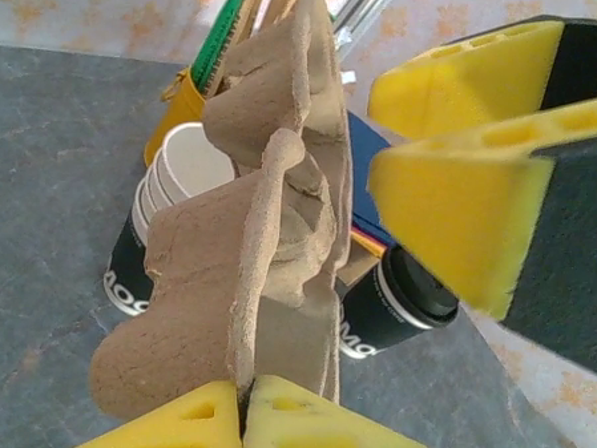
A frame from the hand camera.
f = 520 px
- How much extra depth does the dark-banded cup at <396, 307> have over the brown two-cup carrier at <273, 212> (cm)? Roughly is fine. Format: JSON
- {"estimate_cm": 37}
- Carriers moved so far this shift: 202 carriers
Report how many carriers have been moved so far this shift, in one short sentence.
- 202 carriers have been moved so far this shift.
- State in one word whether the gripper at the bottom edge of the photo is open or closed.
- Closed
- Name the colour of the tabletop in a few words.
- Dark grey
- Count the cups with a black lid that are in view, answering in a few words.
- One cup
